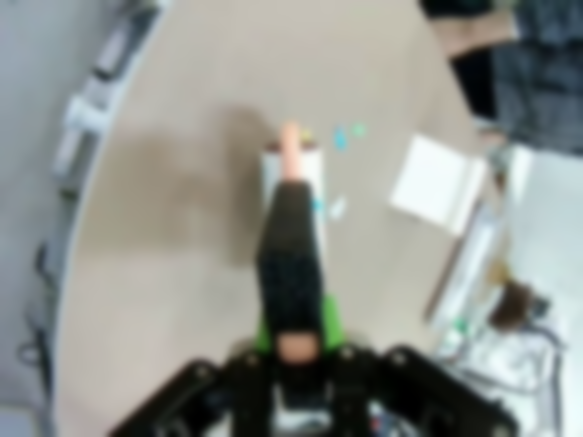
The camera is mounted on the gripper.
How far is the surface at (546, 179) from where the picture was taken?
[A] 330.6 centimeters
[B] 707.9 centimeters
[A]
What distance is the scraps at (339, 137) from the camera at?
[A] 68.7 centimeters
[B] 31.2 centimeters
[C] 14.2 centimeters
[B]
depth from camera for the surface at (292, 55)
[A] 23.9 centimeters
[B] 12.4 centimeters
[A]
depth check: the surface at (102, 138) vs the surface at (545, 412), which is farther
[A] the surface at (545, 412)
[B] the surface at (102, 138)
[A]
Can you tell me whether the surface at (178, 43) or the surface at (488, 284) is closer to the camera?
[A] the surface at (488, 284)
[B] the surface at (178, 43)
[B]
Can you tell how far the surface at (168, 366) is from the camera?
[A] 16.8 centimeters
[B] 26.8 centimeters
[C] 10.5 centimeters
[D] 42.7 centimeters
[B]
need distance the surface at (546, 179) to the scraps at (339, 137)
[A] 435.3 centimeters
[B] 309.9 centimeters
[A]
